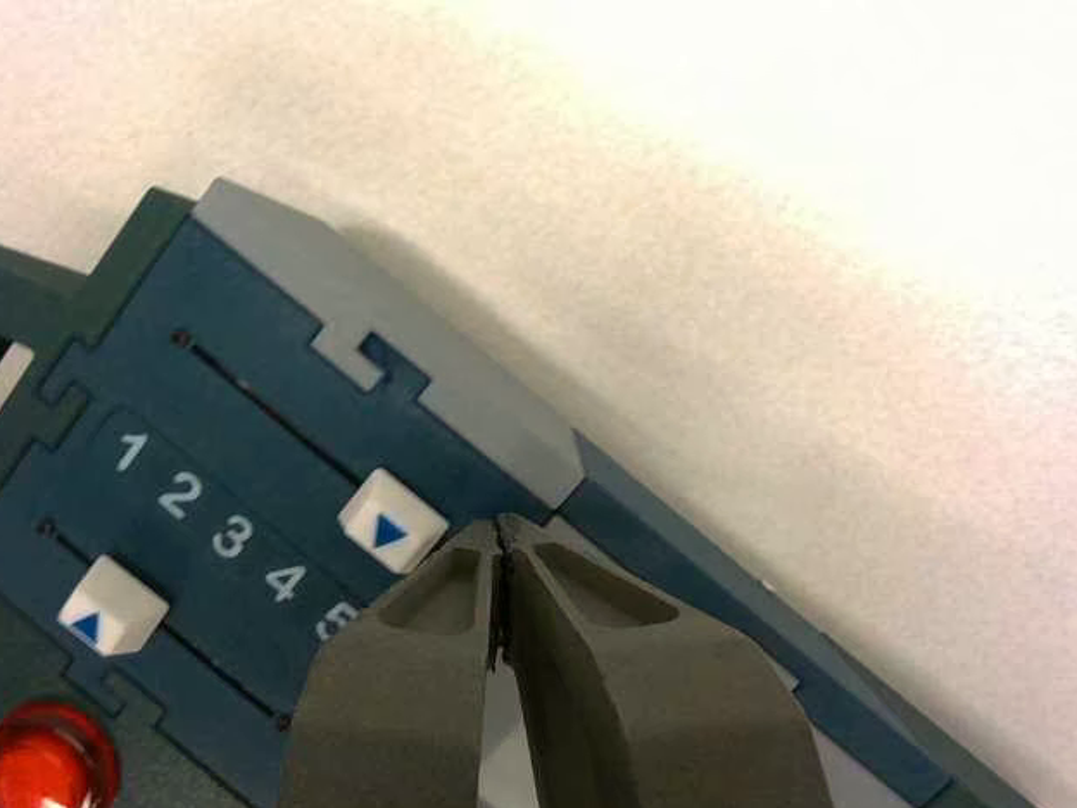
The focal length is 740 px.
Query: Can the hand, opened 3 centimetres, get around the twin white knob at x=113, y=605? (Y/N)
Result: Y.
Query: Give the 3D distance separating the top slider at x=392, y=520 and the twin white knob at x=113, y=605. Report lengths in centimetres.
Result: About 6.4 centimetres.
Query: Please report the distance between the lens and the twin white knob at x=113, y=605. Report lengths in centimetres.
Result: About 15.3 centimetres.
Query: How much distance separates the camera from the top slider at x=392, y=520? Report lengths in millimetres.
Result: About 143 millimetres.
